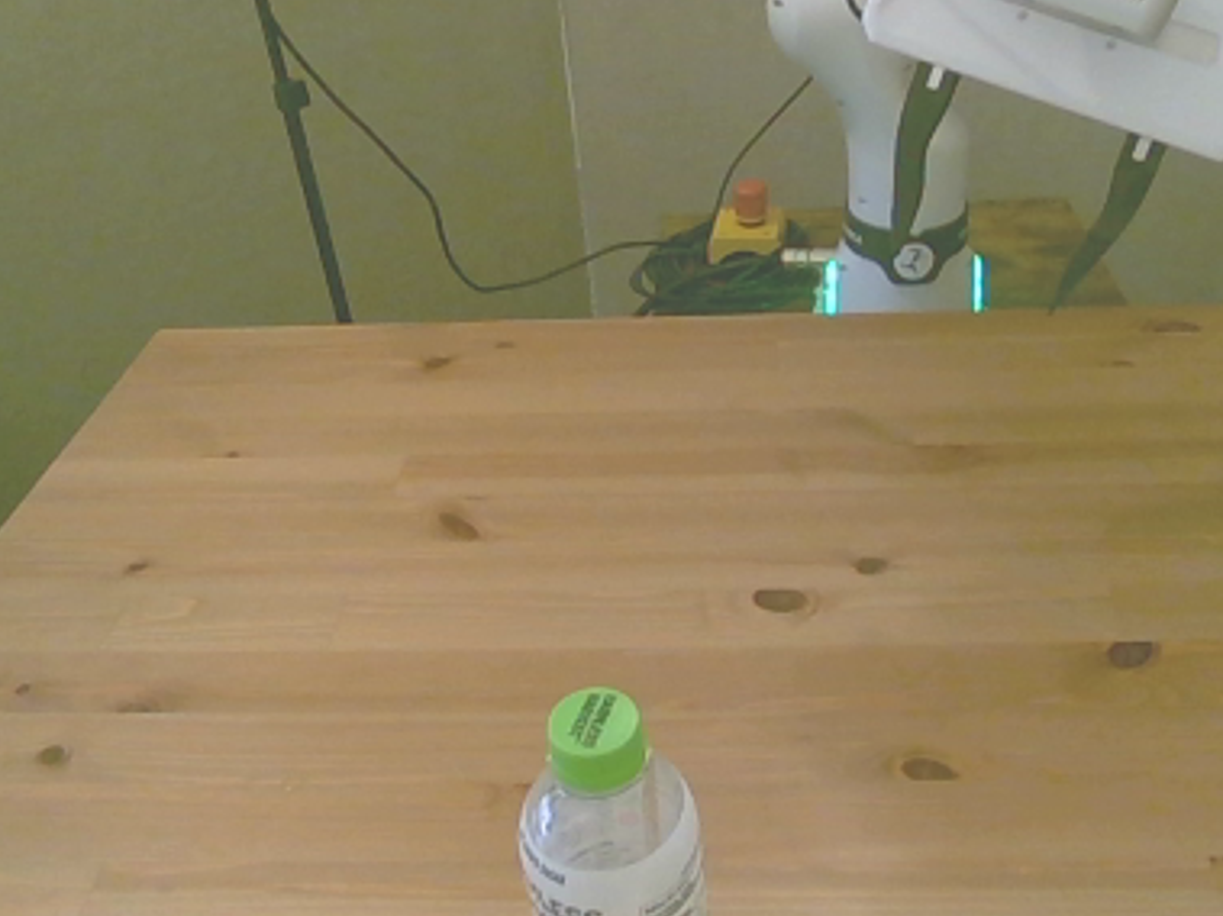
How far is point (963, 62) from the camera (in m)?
0.63
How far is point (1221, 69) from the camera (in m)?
0.59
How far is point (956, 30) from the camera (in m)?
0.62
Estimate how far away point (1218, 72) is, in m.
0.59
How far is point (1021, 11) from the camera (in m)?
0.61
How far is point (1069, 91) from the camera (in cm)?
61.4
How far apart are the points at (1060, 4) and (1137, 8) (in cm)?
3.6
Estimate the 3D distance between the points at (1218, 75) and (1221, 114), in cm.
1.8
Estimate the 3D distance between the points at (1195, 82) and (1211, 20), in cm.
2.8
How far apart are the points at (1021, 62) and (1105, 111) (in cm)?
4.7
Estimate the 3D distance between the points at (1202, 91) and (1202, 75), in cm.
0.7
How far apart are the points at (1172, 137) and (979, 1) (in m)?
0.11
